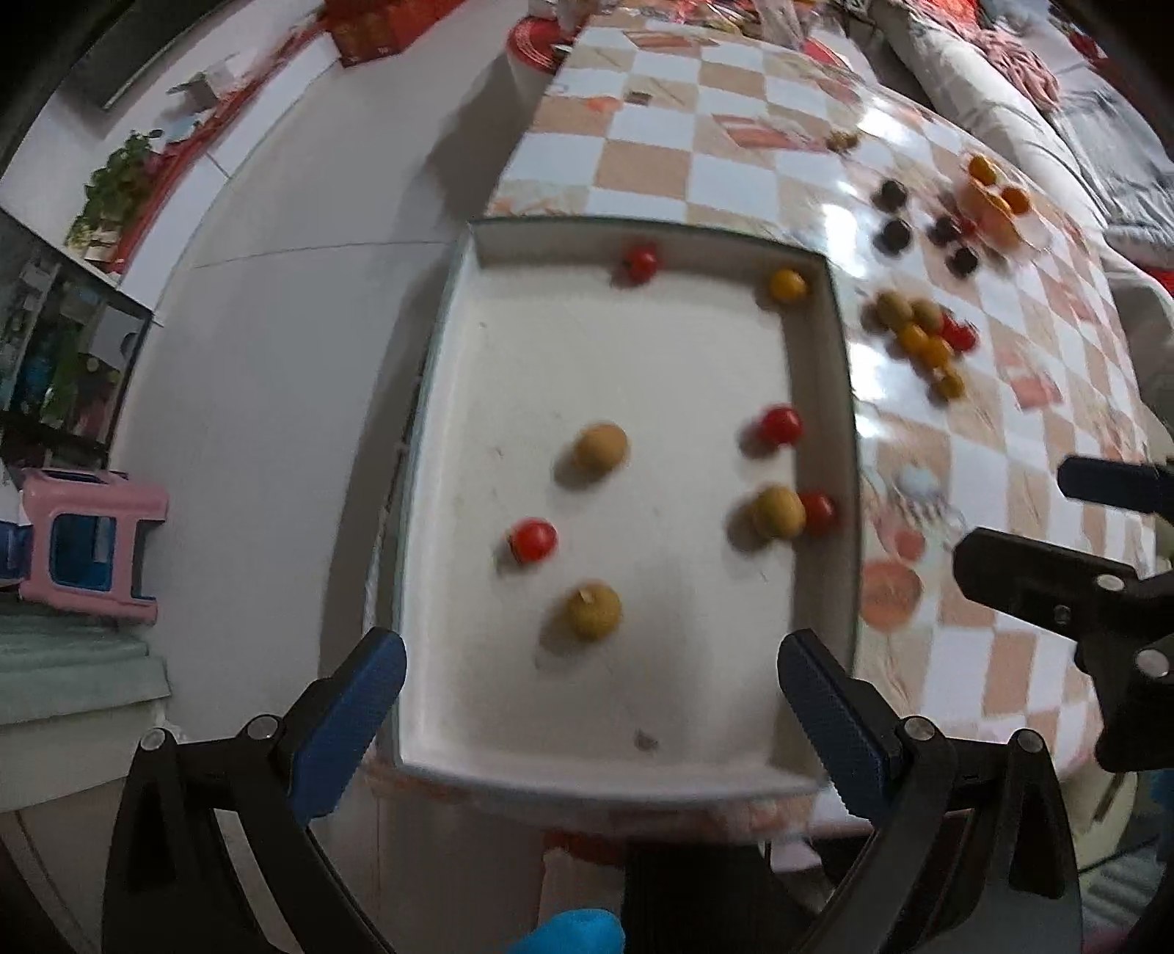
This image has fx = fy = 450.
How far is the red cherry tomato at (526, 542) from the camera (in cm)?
20.6
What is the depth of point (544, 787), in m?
0.177
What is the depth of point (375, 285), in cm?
88.7
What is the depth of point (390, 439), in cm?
84.3
